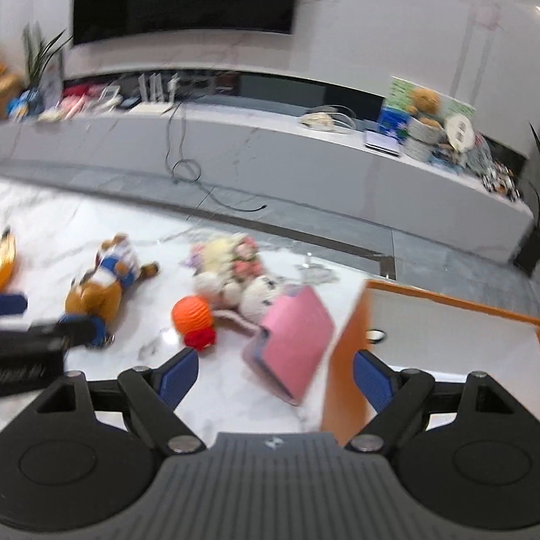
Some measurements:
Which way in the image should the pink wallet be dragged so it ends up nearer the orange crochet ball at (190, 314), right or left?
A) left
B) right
A

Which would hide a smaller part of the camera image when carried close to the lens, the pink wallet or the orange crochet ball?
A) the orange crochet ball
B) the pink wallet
A

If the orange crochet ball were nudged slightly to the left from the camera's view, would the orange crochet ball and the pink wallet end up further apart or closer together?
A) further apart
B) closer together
A

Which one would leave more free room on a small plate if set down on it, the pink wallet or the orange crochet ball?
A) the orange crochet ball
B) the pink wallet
A

